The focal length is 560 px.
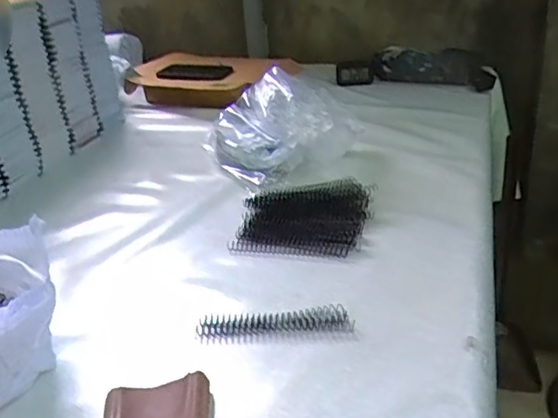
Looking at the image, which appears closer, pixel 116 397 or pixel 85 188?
pixel 116 397

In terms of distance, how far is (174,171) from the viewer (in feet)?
3.258

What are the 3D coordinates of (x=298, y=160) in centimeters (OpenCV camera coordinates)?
(3.2, -7.8, 89.8)

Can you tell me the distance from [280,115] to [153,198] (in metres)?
0.248

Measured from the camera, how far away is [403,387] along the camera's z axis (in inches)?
18.85

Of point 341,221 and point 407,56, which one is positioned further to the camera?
point 407,56

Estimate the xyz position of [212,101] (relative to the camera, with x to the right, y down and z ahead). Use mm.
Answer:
(-150, -241, 1249)

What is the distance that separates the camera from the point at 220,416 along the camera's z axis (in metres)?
0.474

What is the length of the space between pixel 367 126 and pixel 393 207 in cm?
35.7

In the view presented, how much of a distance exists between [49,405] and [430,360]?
0.350 metres

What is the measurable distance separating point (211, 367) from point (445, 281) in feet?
0.880

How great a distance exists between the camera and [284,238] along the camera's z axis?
71.9 cm

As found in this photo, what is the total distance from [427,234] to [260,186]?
27.6 cm

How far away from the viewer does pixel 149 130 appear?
3.929ft

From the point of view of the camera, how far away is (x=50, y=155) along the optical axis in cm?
104.3

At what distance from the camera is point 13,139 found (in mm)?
941

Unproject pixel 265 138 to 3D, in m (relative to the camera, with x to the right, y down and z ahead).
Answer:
(-0.021, -0.112, 0.882)

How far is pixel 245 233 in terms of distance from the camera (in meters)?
0.738

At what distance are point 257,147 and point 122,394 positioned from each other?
49.2cm

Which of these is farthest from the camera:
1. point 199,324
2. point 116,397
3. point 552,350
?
point 552,350

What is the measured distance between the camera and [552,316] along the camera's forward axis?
1603 millimetres

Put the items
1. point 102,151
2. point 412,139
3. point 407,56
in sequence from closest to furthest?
point 412,139 < point 102,151 < point 407,56

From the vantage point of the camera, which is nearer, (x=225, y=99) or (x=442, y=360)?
(x=442, y=360)
